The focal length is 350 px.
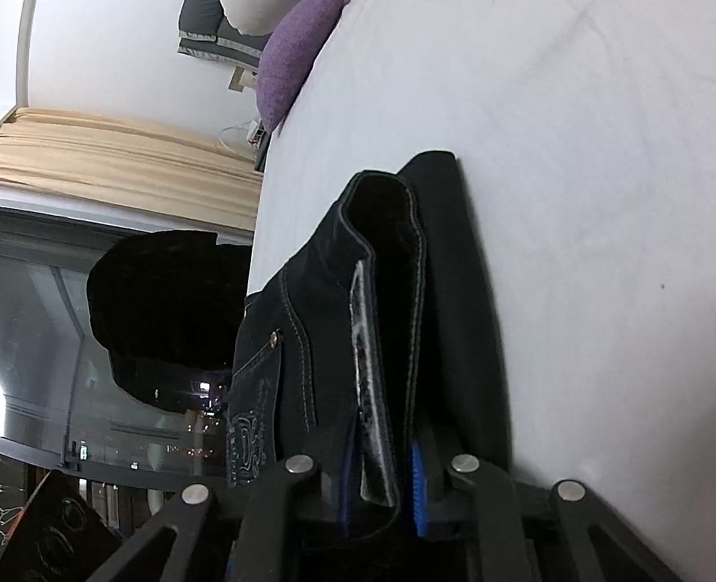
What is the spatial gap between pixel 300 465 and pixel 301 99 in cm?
81.0

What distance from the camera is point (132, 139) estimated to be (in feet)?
5.80

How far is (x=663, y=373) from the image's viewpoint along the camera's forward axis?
0.185ft

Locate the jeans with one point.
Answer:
(324, 339)

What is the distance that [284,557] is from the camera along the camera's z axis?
51 millimetres

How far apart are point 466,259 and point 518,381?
5.1cm

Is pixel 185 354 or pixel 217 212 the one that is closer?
pixel 185 354

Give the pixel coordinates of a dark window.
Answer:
(12, 339)

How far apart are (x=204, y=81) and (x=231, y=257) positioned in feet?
4.56

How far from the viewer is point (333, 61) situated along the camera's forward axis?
1.713ft

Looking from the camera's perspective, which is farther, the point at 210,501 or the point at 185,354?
the point at 185,354

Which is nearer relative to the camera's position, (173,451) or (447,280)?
(447,280)

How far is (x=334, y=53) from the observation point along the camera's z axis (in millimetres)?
535

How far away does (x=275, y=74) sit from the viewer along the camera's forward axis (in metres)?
0.77

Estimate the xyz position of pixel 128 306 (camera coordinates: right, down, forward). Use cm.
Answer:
(-88.1, 4.8, 114.0)

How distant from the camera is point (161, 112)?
1.90m

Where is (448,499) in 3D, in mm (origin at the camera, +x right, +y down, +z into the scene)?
(21, 49, 71)

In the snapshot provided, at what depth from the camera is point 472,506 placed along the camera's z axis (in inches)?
2.57

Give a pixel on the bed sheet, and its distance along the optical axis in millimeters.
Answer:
(637,195), 70 millimeters

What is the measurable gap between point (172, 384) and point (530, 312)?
2073mm
